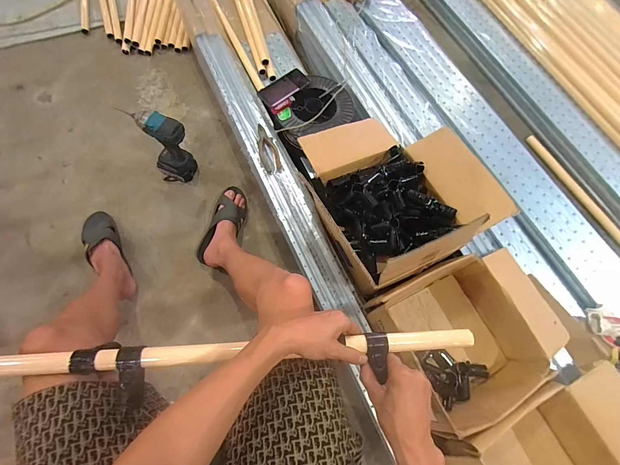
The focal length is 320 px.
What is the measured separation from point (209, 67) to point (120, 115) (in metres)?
0.35

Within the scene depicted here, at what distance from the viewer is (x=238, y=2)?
1240 millimetres

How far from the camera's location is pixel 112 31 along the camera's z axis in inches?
50.30

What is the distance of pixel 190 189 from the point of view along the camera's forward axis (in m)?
1.05

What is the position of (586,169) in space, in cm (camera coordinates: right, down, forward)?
(94.1, -21.4, 108.5)

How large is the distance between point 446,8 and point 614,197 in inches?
39.02

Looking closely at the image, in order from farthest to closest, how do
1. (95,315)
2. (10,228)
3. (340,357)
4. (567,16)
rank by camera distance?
(567,16)
(10,228)
(95,315)
(340,357)

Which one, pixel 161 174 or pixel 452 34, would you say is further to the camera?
pixel 452 34

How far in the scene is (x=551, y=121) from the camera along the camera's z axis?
1138 mm

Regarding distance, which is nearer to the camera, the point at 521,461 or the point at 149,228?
the point at 521,461

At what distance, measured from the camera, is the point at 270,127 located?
3.215ft

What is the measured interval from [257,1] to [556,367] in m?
1.57

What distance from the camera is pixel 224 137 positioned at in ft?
3.72

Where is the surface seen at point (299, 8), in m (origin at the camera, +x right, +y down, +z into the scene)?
(-0.040, -0.823, 1.174)

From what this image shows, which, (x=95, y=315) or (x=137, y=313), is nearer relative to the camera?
(x=95, y=315)

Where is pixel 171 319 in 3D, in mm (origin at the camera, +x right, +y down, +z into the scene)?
(-392, 247, 903)

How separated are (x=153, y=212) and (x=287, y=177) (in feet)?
1.48

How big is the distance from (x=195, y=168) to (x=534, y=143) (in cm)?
121.8

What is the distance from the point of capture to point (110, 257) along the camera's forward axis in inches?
34.05

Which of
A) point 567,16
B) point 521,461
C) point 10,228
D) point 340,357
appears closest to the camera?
point 340,357

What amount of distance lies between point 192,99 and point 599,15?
5.638ft

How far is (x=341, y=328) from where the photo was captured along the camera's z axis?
45.8 cm

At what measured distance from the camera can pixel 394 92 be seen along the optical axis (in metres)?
1.15
